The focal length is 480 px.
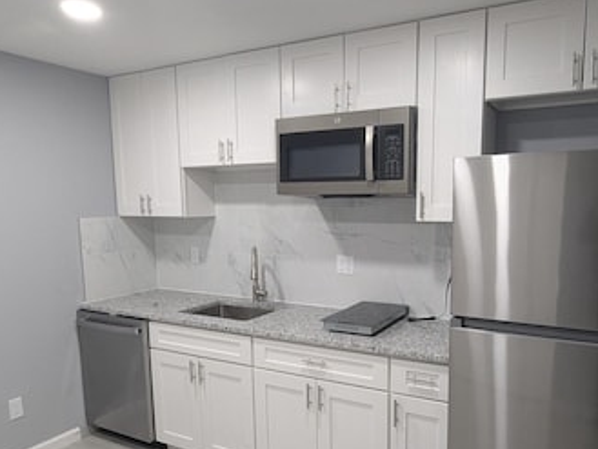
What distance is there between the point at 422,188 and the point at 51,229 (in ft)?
7.50

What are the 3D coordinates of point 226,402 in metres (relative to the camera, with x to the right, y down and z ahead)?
(-0.40, 1.00, 2.65)

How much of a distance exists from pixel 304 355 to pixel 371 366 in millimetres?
367

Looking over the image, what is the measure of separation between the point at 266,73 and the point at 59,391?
2369mm

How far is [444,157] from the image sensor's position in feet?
7.30

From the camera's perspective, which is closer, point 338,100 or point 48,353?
point 338,100

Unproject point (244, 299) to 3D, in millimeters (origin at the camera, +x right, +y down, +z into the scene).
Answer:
(-359, 520, 3301)

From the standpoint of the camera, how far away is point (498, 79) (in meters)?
2.08

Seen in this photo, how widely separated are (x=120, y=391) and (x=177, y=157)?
1.53 m

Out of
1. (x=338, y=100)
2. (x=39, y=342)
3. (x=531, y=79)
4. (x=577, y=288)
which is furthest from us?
(x=39, y=342)

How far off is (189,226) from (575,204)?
265 cm

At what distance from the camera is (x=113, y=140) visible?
11.5 feet

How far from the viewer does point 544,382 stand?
5.12 ft

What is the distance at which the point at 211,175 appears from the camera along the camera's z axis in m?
3.37

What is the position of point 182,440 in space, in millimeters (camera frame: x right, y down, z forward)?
(-685, 1302, 2845)

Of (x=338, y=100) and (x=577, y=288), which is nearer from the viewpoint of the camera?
(x=577, y=288)

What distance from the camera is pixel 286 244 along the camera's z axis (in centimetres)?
310

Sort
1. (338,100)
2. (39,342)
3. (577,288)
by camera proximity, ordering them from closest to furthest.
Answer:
(577,288)
(338,100)
(39,342)

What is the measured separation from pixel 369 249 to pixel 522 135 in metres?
1.01

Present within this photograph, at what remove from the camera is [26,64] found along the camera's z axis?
9.91 feet

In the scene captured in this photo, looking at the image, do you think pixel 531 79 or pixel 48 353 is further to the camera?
pixel 48 353

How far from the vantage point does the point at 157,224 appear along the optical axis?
3730mm

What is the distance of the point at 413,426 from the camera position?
2.05 meters
